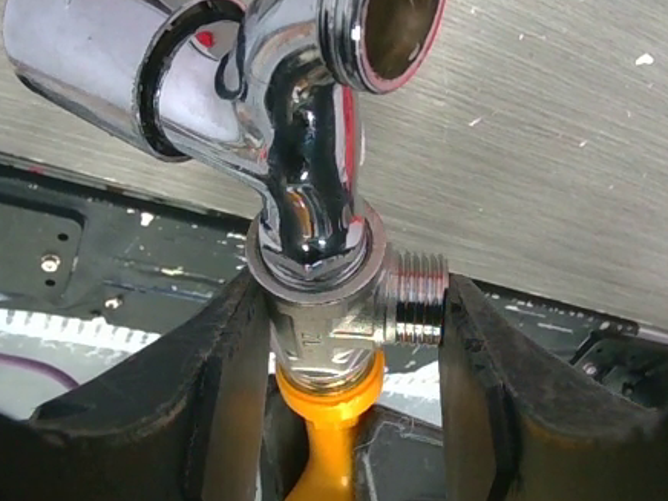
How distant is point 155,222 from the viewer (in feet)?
1.352

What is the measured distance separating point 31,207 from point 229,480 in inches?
13.00

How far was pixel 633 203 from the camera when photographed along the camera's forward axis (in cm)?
45.9

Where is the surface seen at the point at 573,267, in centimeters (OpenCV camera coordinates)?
(18.2, 1.3, 49.6)

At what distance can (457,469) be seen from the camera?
0.108 metres

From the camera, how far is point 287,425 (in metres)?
0.184

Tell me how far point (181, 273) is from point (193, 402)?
14.62 inches

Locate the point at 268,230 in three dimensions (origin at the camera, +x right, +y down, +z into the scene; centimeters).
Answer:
(-1.2, -0.4, 12.0)

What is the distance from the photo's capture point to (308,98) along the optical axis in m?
0.095

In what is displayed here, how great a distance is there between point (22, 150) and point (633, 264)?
0.431 m

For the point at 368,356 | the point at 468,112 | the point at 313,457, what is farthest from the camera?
the point at 468,112

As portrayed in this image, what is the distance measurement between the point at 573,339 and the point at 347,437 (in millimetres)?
435

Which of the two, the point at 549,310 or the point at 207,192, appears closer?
the point at 207,192

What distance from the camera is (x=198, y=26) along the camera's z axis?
0.378ft

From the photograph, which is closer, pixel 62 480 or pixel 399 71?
pixel 62 480

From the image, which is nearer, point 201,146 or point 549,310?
point 201,146

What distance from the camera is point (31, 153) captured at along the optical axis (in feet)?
1.204

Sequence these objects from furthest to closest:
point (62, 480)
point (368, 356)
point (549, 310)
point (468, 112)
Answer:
point (549, 310) > point (468, 112) > point (368, 356) > point (62, 480)

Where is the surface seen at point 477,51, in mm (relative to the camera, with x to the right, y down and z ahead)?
(80, -111, 360)

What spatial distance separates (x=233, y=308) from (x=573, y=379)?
5.9cm

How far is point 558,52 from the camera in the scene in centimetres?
36.8

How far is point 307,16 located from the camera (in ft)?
0.285

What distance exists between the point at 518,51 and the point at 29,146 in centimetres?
27.6
